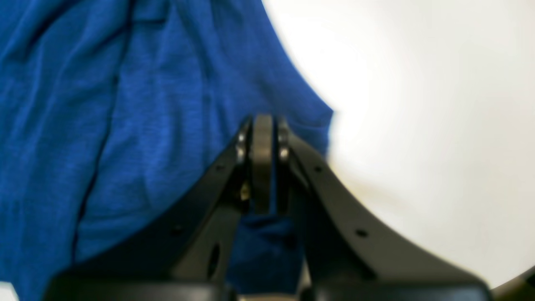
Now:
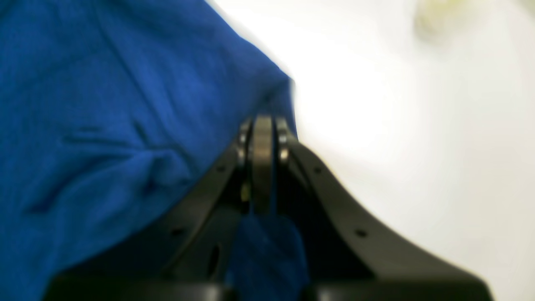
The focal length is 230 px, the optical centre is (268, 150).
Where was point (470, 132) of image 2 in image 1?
[431, 13]
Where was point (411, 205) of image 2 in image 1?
[374, 102]
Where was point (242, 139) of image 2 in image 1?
on the gripper
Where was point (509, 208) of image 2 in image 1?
[486, 96]
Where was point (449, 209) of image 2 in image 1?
[418, 102]
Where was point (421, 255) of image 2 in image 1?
on the gripper
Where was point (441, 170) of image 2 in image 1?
[403, 60]
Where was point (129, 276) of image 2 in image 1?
on the gripper
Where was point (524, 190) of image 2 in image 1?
[501, 75]
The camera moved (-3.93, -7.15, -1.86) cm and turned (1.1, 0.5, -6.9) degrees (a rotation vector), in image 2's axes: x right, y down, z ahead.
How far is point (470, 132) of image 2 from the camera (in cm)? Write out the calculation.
In image 1: (431, 13)
Lens distortion: small
Corrected for the turn = (431, 13) rotated by (-1.1, -0.5, 6.9) degrees = (441, 40)
Shift in y = 40 - 132 = -92 px
Pixels from centre = 40 - 150 = -110 px
Depth = (focal length * move down - pixels from centre * move ahead) / shift = (230 * (-7.15) - (-110) * (-1.86)) / (-92) = (-1644.5 - 204.6) / (-92) = -1849.1 / (-92) = 20.1 cm
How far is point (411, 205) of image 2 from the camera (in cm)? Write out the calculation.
In image 1: (374, 102)
Lens distortion: small
Corrected for the turn = (374, 102) rotated by (-1.1, -0.5, 6.9) degrees = (376, 120)
Shift in y = 120 - 205 = -85 px
Pixels from centre = 120 - 150 = -30 px
Depth = (focal length * move down - pixels from centre * move ahead) / shift = (230 * (-7.15) - (-30) * (-1.86)) / (-85) = (-1644.5 - 55.8) / (-85) = -1700.3 / (-85) = 20.0 cm
